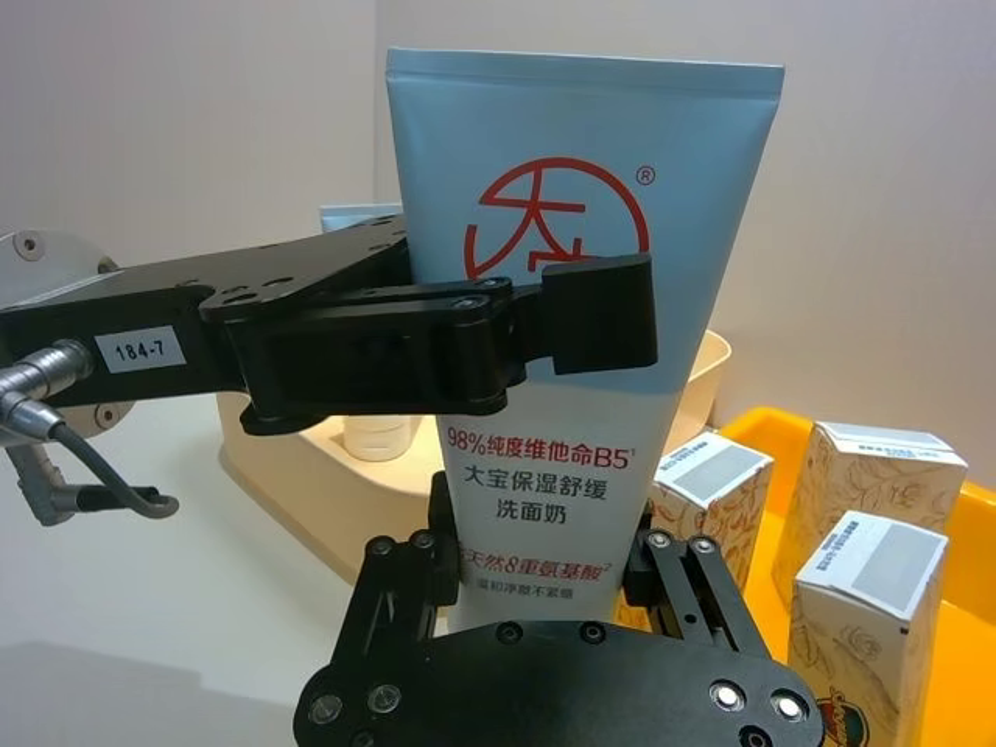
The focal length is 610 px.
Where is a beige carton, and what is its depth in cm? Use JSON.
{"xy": [866, 599], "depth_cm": 19.6}
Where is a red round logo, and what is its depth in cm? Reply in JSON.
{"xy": [517, 190], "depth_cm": 11.5}
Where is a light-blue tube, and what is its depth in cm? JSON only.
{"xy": [540, 159], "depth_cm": 11.3}
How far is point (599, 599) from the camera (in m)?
0.153
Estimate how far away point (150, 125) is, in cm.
63.6
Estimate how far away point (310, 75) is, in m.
0.720
